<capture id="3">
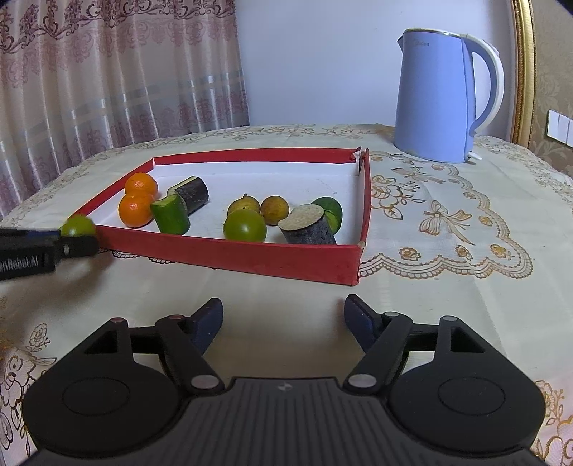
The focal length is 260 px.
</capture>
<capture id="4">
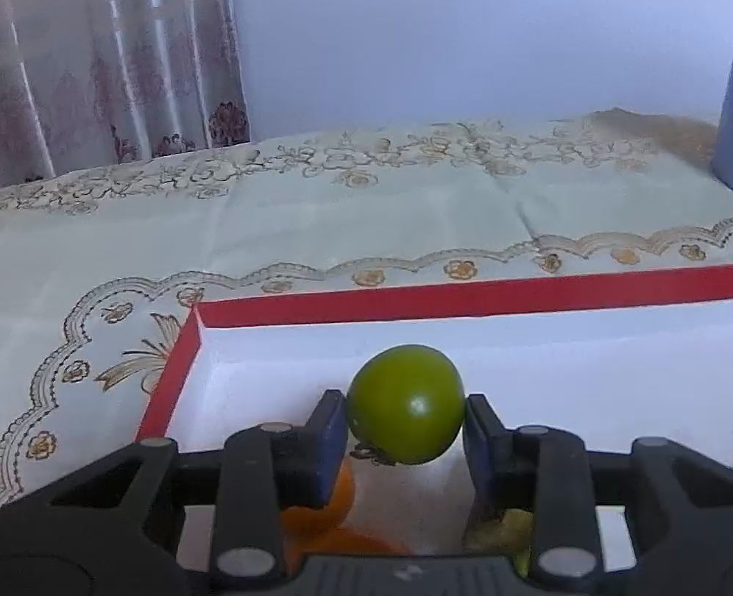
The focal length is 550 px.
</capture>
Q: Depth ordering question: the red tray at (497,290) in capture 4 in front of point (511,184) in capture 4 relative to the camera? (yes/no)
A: Yes.
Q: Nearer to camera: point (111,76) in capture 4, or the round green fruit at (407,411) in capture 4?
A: The round green fruit at (407,411) in capture 4.
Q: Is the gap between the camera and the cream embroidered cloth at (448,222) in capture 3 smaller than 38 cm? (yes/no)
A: Yes.
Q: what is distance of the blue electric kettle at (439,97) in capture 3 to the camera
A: Roughly 33.5 cm.
